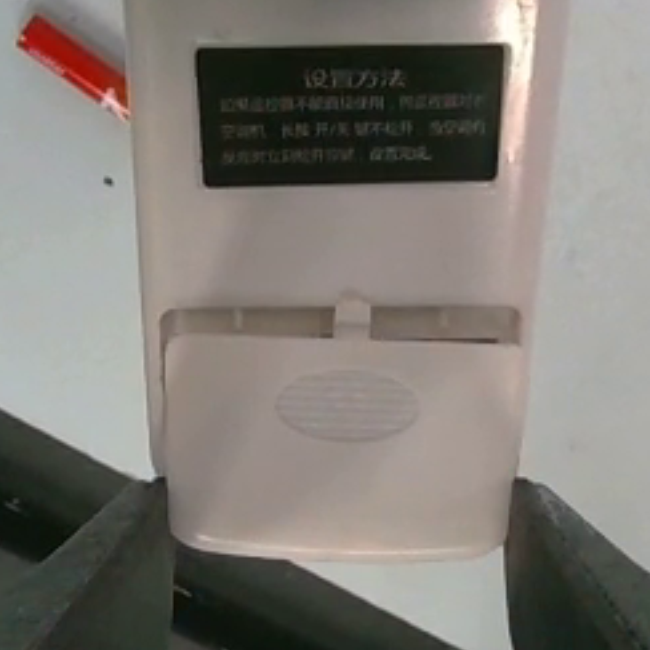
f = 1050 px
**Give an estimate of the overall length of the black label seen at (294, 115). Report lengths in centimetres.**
3.6

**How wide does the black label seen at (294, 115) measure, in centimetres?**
1.6

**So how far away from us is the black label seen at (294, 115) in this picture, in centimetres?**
12.5

